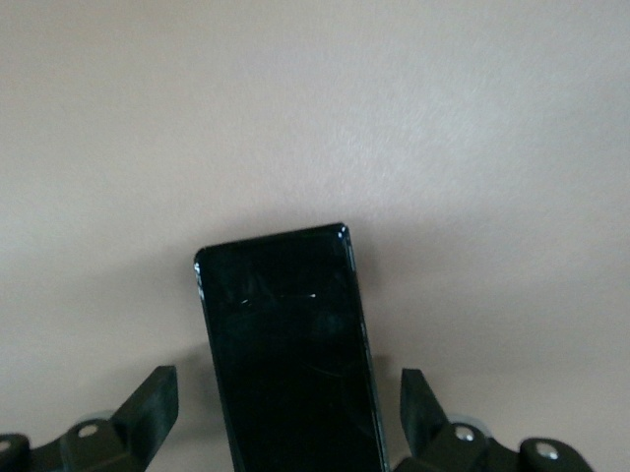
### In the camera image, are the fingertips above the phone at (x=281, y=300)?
No.

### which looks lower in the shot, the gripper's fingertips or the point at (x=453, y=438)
The point at (x=453, y=438).

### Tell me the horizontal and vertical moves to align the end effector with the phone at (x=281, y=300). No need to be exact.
0.00 m left and 0.03 m up.

